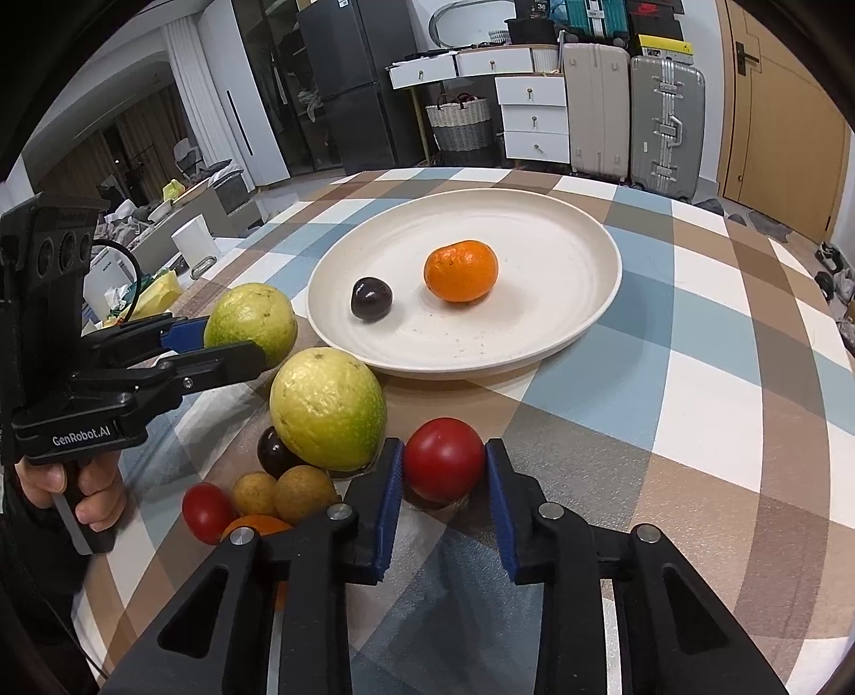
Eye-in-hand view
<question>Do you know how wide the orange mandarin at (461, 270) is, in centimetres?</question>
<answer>4.2 centimetres</answer>
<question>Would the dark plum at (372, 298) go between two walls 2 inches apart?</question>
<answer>Yep</answer>
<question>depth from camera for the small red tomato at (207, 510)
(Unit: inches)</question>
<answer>4.2 inches</answer>
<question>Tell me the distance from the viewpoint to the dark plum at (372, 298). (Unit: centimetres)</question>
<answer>18.3 centimetres</answer>
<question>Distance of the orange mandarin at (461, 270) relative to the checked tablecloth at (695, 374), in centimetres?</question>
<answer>13.7 centimetres</answer>
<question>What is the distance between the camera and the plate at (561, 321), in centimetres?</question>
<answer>16.6 centimetres</answer>
